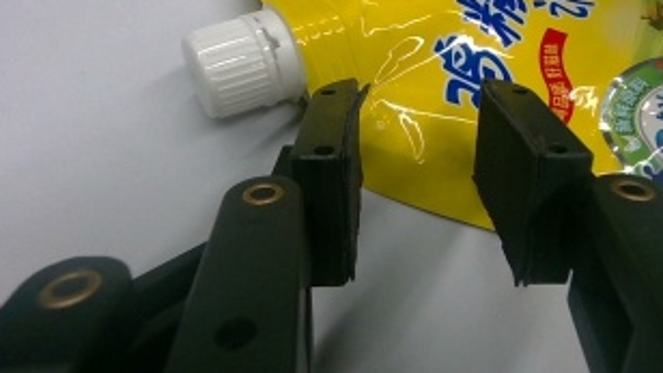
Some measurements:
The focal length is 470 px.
Query: In this image, is the white cap at <244, 61> narrower than 0.01 m? (yes/no)
Result: no
